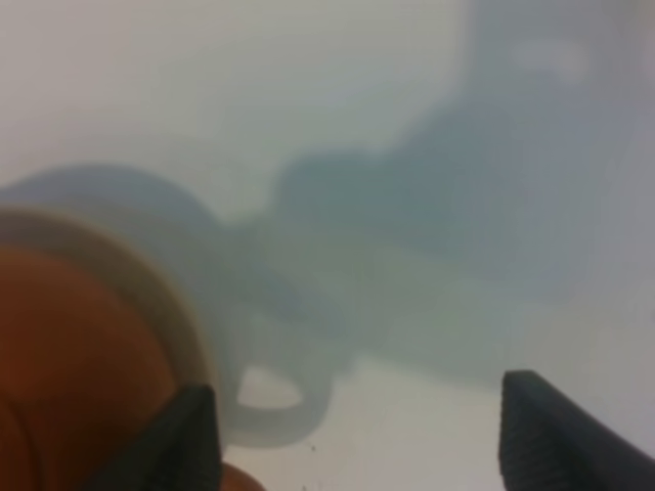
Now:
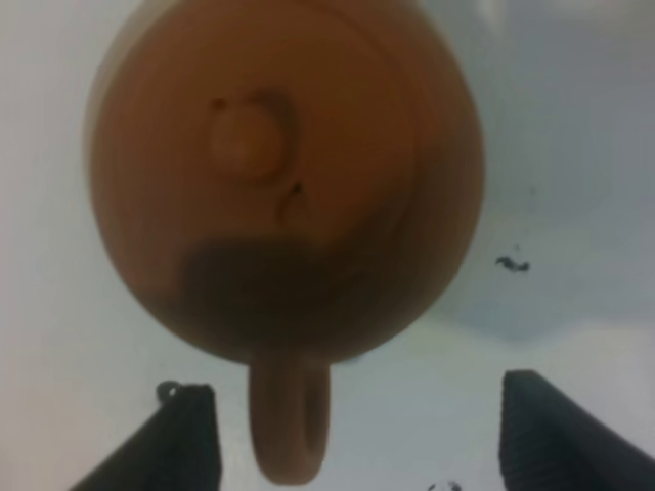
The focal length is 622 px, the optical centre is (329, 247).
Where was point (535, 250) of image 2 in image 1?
out of view
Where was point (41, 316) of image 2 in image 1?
out of view
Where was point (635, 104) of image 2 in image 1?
[415, 369]
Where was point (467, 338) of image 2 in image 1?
out of view
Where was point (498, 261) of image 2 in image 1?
out of view
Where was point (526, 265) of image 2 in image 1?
out of view
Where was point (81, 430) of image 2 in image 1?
out of view
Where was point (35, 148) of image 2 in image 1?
out of view
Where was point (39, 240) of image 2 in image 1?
out of view
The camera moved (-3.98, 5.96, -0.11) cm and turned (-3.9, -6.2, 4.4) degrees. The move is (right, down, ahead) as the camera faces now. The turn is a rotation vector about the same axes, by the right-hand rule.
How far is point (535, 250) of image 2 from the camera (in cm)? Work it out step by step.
In image 1: out of view, so can't triangulate
Estimated depth ≈ 17.9 cm
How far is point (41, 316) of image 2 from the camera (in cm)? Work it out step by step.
In image 1: out of view, so can't triangulate
Estimated depth ≈ 18.5 cm
